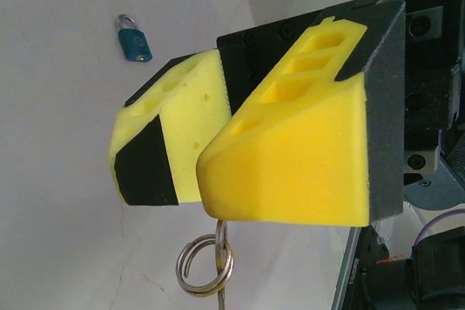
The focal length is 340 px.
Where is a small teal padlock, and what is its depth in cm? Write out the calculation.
Position in the image: (132, 39)
Edge pixels: (124, 15), (140, 61)
Span in pixels = √((140 − 124)² + (61 − 15)²) = 49 px
Real span ≈ 4.5 cm
Depth = focal length × real span ÷ span in pixels = 340 × 4.5 ÷ 49 = 31.2 cm
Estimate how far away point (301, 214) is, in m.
0.075
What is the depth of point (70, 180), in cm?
23.3
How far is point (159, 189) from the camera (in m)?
0.103
